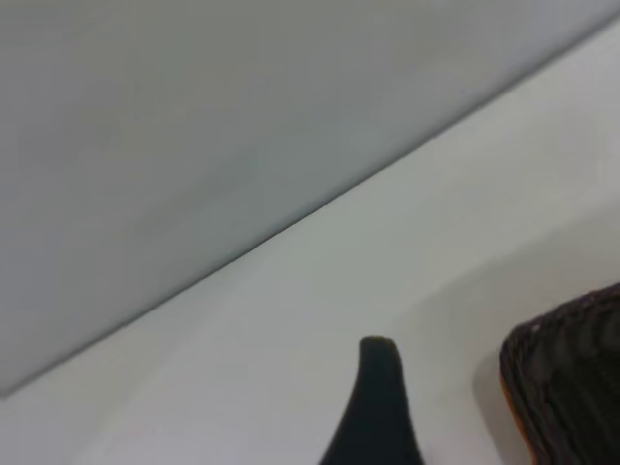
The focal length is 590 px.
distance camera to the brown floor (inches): not visible
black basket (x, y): x=571, y=388
